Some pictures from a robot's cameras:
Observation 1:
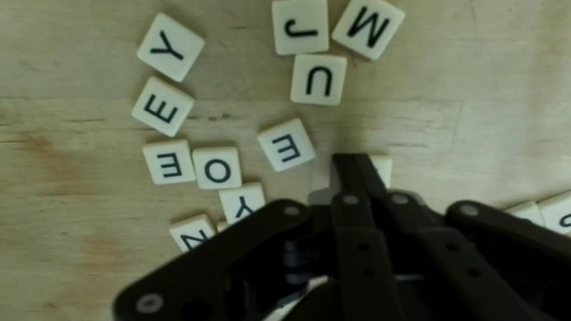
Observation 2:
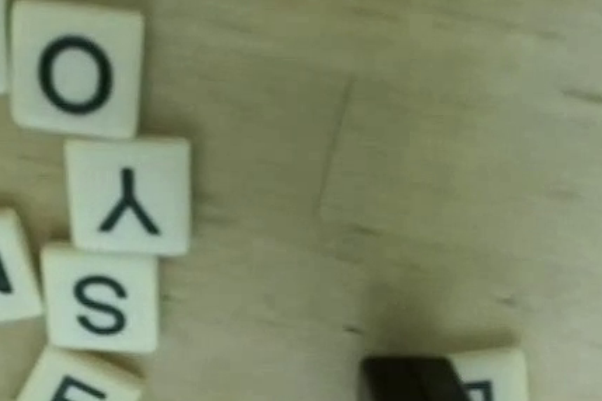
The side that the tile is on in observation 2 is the left.
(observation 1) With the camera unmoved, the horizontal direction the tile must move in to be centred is left.
